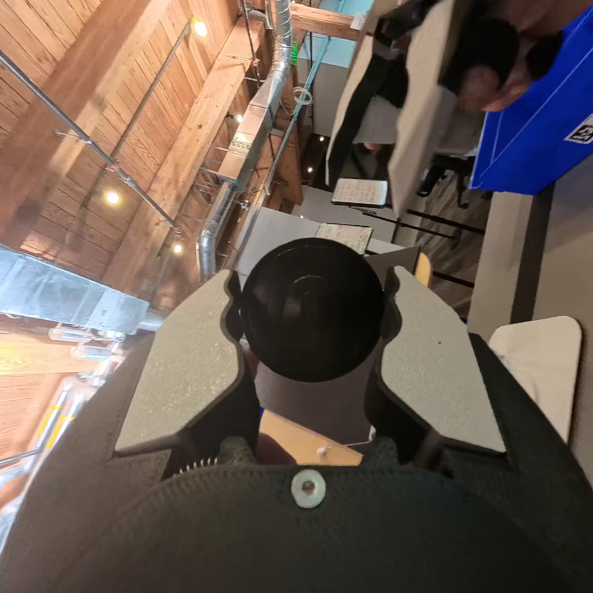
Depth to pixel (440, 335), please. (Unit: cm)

8.5 cm

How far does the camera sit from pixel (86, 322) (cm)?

203.6 cm

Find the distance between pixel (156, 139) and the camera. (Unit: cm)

319.0 cm

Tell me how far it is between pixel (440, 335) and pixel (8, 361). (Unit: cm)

266.2 cm

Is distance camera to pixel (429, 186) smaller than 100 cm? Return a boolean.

false

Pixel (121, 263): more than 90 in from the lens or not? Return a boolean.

true

